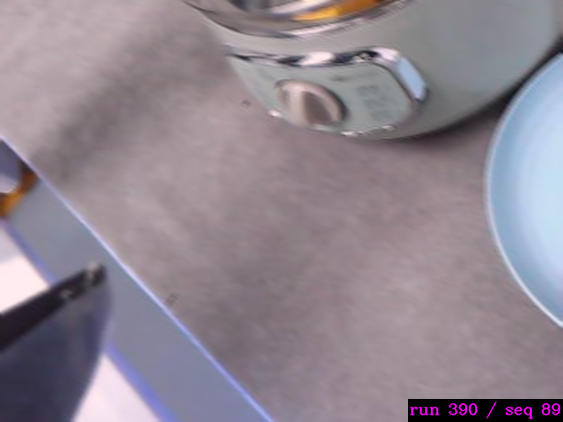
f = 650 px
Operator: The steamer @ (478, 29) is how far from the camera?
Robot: ~0.330 m
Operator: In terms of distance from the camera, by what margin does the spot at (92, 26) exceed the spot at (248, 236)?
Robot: ~0.183 m
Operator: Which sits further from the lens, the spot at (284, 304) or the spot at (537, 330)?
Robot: The spot at (284, 304)
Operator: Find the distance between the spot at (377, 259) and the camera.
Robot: ~0.413 m
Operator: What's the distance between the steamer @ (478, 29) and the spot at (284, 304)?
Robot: ~0.213 m
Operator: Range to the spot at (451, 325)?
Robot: ~0.376 m
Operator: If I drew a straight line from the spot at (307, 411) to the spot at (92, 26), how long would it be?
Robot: ~0.439 m
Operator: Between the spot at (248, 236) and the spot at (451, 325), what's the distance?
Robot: ~0.160 m
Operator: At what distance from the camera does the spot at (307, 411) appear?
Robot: ~0.400 m
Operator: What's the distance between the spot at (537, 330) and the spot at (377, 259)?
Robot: ~0.105 m
